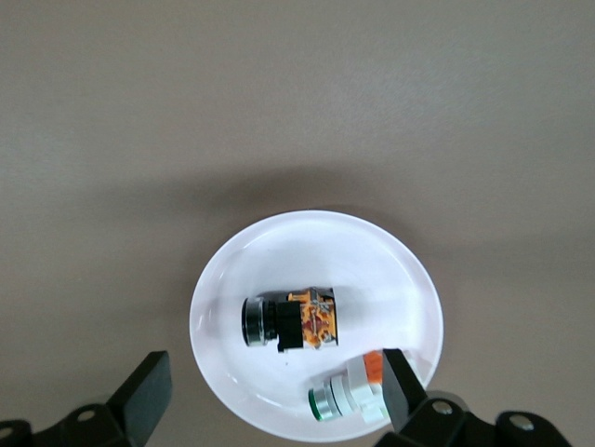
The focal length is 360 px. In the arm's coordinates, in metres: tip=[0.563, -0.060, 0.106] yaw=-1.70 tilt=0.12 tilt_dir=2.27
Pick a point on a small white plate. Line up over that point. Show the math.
Small white plate: at (294, 250)
Where the gripper would land: (295, 271)
Gap right in the image ~ -0.001 m
Gap up in the image ~ 0.017 m
Image right, in the arm's axes = (cos(yaw), sin(yaw)) = (cos(-1.70), sin(-1.70)) = (-0.129, -0.992)
Image up, in the arm's axes = (-sin(yaw), cos(yaw)) = (0.992, -0.129)
Move = gap right * image right + gap up * image up = -0.001 * (-0.129, -0.992) + 0.017 * (0.992, -0.129) = (0.017, -0.001) m
Goal = tip + move = (0.563, -0.060) + (0.017, -0.001) = (0.580, -0.061) m
Length of the move = sqrt(0.017**2 + (-0.001)**2) = 0.017 m
Lined up already (within 0.02 m)? 0.017 < 0.02, so yes
